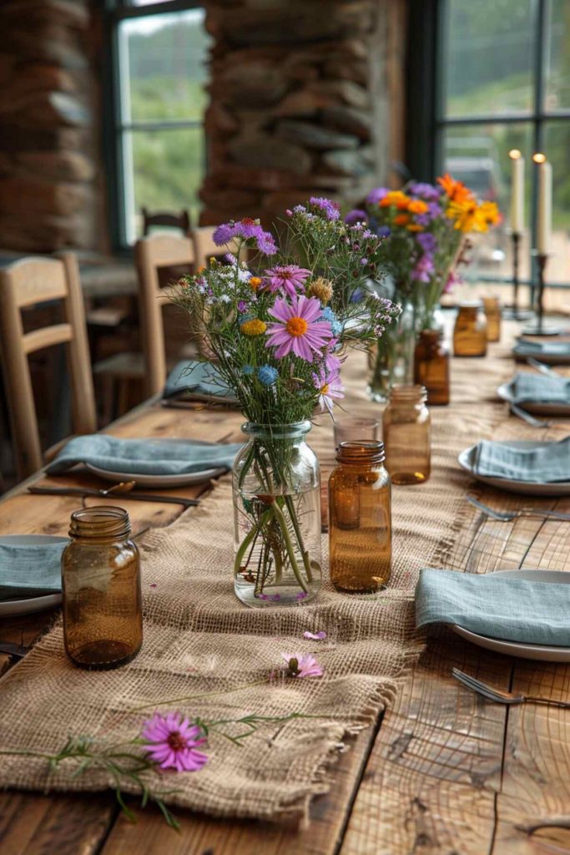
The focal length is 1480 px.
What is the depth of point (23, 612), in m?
1.342
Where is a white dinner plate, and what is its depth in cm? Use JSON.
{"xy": [158, 478], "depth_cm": 168.3}
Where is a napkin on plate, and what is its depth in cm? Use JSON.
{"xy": [143, 456], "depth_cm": 178.3}
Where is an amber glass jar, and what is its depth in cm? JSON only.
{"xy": [101, 590], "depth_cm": 125.0}
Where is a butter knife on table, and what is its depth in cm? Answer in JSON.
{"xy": [111, 497], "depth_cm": 166.3}
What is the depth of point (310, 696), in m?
1.204
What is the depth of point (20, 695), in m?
1.206
